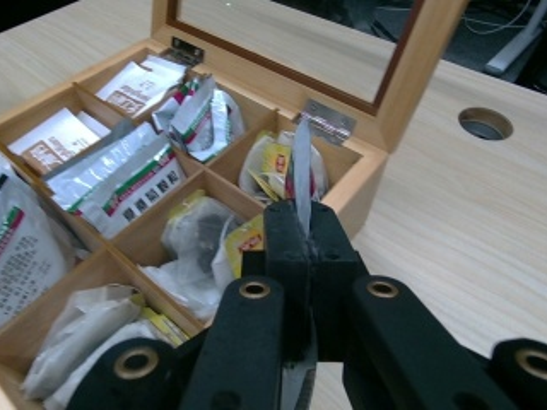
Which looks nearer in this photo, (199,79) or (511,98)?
(199,79)

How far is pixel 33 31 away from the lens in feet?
1.54

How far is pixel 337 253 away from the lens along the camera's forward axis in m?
0.08

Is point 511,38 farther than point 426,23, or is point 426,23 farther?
point 511,38

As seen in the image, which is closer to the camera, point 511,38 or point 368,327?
point 368,327

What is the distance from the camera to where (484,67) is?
4.937ft

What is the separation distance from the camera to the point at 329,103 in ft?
0.80

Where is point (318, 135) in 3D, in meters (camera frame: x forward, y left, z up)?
(0.241, -0.029, 0.045)

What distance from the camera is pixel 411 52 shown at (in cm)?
20.2

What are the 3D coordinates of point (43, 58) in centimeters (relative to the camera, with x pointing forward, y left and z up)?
(42.9, 27.3, 17.3)

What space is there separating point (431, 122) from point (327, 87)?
0.17m

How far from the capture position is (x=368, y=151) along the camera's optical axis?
0.755 feet

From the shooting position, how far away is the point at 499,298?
25.2 centimetres

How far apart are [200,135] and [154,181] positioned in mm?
44

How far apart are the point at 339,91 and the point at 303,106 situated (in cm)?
2.6

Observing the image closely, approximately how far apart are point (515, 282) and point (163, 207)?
0.24 meters

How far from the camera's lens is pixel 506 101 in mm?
386

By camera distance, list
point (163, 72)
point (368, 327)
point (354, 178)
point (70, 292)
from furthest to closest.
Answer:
1. point (163, 72)
2. point (354, 178)
3. point (70, 292)
4. point (368, 327)

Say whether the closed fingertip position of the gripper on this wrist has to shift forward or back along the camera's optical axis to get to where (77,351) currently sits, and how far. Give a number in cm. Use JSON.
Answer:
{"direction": "forward", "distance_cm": 5.7}

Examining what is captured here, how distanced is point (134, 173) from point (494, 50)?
185.0 centimetres

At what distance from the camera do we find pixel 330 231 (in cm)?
9.1

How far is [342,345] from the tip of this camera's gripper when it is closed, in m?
0.04

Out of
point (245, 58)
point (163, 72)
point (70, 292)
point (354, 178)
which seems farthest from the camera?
point (163, 72)

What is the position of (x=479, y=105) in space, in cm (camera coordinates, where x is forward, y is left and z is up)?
(38.3, -21.0, 10.2)

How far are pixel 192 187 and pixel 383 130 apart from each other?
12.0 centimetres

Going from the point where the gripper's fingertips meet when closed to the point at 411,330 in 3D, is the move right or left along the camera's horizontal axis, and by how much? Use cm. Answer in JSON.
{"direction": "right", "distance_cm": 1.6}

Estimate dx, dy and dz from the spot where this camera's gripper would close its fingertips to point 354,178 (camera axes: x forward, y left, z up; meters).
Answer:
(0.103, -0.041, 0.022)
